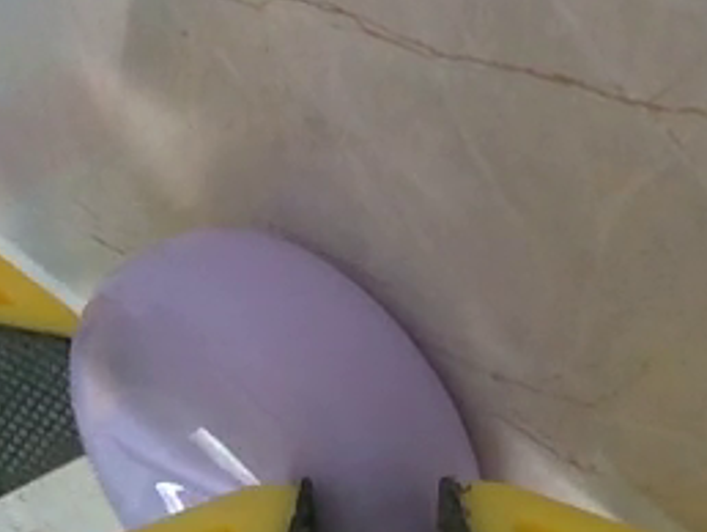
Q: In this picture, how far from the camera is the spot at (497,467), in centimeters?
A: 10.7
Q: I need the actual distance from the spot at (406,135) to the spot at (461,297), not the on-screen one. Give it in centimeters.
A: 1.6
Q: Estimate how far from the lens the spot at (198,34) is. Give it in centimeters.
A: 10.9
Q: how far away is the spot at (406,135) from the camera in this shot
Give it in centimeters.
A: 9.3
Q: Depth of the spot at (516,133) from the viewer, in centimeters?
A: 8.4
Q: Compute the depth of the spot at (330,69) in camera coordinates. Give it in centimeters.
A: 9.6
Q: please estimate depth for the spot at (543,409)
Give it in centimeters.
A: 9.8
